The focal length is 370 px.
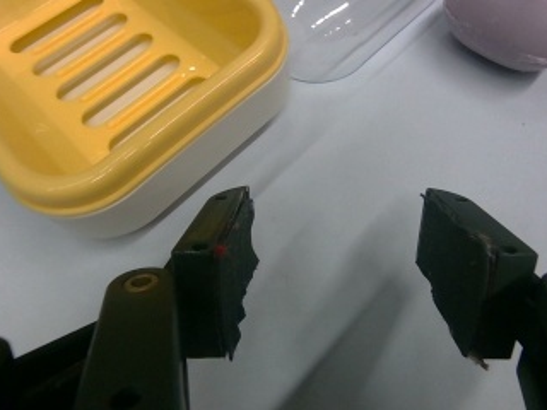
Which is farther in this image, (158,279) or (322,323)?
(322,323)

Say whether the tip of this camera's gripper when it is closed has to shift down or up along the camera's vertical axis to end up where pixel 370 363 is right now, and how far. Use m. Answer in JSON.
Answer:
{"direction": "down", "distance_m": 0.039}

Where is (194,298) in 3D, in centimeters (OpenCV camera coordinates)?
(-1.5, 1.8, 7.3)

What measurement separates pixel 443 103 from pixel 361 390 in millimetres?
108

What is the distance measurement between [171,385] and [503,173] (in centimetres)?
12.7

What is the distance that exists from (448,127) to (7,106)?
6.36 inches

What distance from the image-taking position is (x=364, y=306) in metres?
0.11

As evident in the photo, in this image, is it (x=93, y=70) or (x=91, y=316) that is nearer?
(x=91, y=316)

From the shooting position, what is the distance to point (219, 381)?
11.0 cm

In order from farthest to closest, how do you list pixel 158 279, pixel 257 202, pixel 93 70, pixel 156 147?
pixel 93 70
pixel 257 202
pixel 156 147
pixel 158 279

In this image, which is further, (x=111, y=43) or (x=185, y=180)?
(x=111, y=43)

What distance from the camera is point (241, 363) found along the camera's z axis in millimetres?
112

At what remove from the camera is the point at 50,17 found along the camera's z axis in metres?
0.16

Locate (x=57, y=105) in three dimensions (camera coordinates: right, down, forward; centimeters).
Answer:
(-8.0, -3.7, 14.4)

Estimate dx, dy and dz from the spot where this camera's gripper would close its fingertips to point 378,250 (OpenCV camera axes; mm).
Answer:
(16, 7, 8)

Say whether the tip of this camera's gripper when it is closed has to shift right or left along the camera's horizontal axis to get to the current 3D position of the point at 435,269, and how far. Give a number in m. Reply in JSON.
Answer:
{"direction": "right", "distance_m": 0.020}

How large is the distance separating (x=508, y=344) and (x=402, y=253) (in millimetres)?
51

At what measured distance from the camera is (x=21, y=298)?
0.13 m

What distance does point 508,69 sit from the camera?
0.471 ft

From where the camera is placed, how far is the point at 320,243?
0.12 m

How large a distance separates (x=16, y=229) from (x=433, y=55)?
0.17 metres

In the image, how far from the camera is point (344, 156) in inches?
5.31

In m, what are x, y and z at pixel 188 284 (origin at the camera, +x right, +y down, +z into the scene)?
(-0.016, 0.015, 0.073)

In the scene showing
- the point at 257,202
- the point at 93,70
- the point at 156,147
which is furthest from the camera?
the point at 93,70

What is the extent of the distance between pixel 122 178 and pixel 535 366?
10.0 cm

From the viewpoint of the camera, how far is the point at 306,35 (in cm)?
16.0

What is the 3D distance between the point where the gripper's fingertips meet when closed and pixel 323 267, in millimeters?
15
